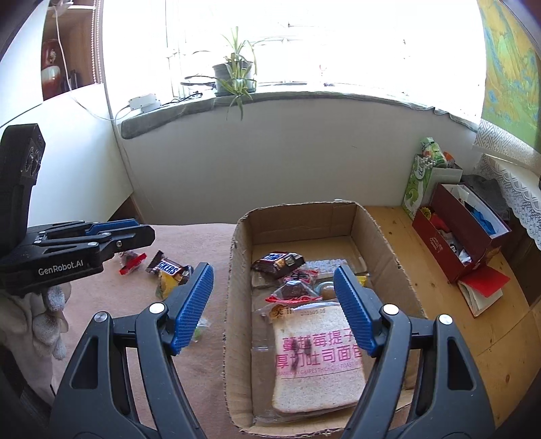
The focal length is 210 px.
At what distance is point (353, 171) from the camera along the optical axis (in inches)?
27.40

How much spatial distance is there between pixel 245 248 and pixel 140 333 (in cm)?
21.4

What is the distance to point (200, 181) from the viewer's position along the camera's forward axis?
74.1 cm

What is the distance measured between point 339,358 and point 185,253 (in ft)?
0.86

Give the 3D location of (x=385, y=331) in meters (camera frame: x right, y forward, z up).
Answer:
(0.044, 0.063, -0.046)

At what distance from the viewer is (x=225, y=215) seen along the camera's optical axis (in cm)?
83.0

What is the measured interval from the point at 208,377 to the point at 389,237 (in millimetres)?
672

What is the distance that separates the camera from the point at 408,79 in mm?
1019

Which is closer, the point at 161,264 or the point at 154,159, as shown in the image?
the point at 161,264

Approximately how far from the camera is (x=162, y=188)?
763 mm

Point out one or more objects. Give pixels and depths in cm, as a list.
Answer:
- cardboard box (237, 304): 18.5 cm

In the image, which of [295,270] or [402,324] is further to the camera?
[295,270]

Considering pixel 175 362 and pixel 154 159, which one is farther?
pixel 154 159

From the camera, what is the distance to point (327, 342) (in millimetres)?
142

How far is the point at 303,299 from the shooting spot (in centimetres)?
18.7

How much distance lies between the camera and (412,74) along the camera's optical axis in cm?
98.8

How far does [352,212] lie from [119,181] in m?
0.86

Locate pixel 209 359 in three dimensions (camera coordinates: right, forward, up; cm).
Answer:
(-6.6, 17.4, -15.6)
